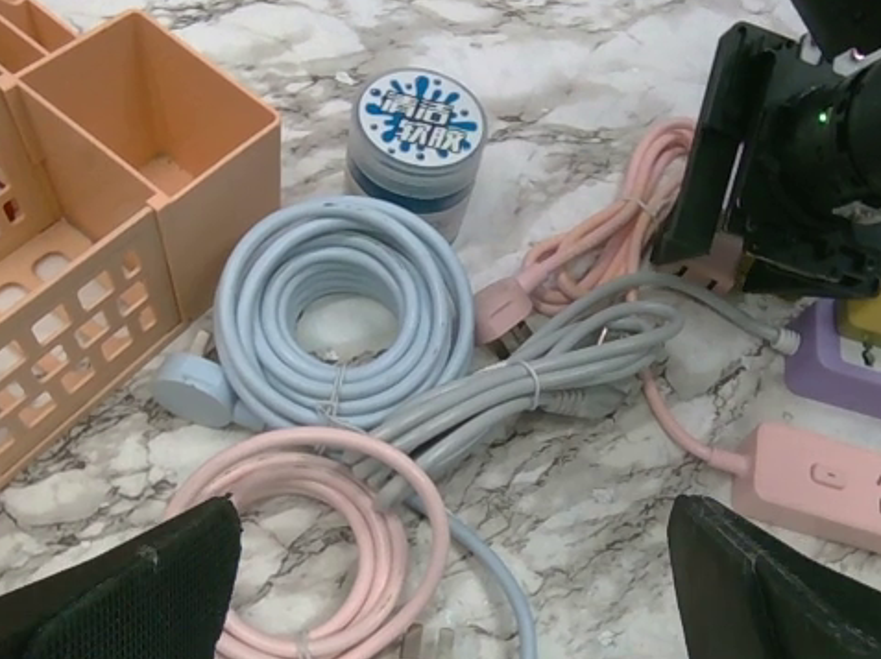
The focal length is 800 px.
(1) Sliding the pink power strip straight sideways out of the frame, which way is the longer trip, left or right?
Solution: left
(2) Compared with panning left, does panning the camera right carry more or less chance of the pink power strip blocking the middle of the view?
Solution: more
